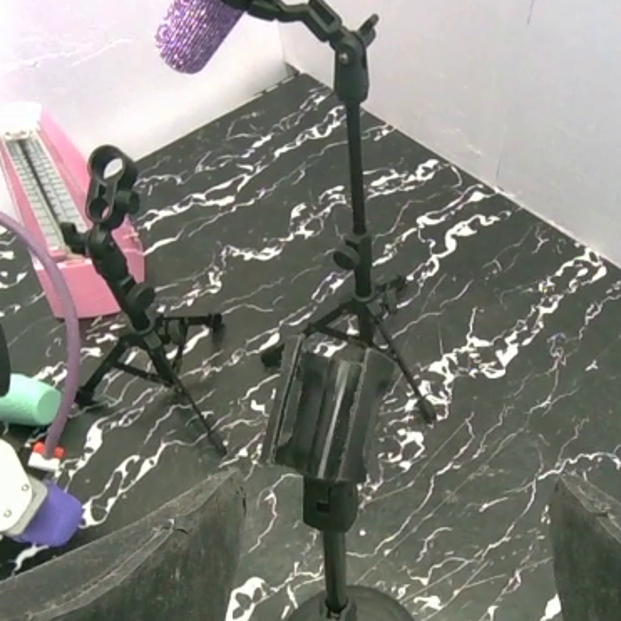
Prompt: If this photo were cropped to just its right half, would most of the smooth purple microphone survive the crop?
Response: No

Prompt: Which side should I shove the smooth purple microphone from, left or right, so it slides out of the frame across the closer side edge?
Response: Right

